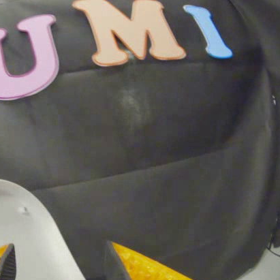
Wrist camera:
- depth of the point at column 96, row 176
- Roughly 63.1 cm
- Measure the point at column 42, row 142 to the point at column 228, row 56, straight line.
- Roughly 79.4 cm
- Camera-to-point at column 212, row 277 range?
- Roughly 73.5 cm
- How do the point at column 162, row 109 and the point at column 42, row 142 compare, which is closer to the camera?
- The point at column 42, row 142
- the depth at the point at column 168, row 47?
- Roughly 69.7 cm
- I'd like to know the distance between the point at column 212, row 277 and the point at column 162, row 109.
- Roughly 77.9 cm
- Find the distance between the point at column 96, row 176 and the point at column 200, row 51.
- Roughly 62.4 cm
